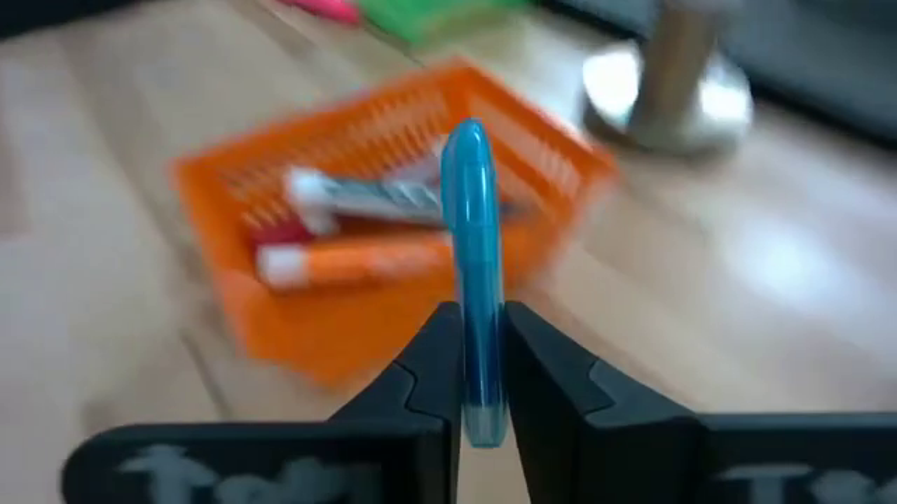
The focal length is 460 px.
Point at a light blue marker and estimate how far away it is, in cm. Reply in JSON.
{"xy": [470, 266], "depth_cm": 11.8}
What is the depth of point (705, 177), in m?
0.262
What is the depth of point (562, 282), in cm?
21.6
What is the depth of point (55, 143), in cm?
30.0
